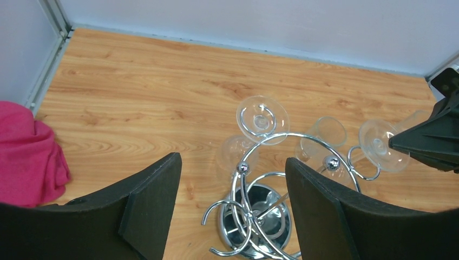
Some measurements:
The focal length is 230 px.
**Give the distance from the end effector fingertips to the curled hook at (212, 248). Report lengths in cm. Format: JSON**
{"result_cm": 32.0}

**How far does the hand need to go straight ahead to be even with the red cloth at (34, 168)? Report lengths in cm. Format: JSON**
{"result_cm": 11.7}

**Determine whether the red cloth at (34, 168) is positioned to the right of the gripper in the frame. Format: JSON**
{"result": false}

